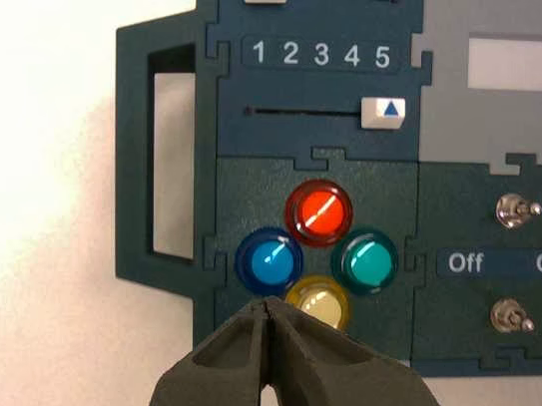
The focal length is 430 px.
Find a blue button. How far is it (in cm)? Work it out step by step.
Pixel: (269, 261)
Opposite edges: (235, 261), (302, 261)
Size in the image = 302 − 235 = 67 px
Real size ≈ 3.2 cm
Depth = focal length × real size ÷ size in the image = 430 × 3.2 ÷ 67 = 20.5 cm
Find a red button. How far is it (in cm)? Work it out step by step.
Pixel: (318, 212)
Opposite edges: (294, 237), (343, 188)
Size in the image = √((343 − 294)² + (237 − 188)²) = 69 px
Real size ≈ 3.2 cm
Depth = focal length × real size ÷ size in the image = 430 × 3.2 ÷ 69 = 19.9 cm
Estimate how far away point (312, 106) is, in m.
0.205
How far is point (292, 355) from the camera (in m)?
0.100
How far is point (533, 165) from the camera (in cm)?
21.6
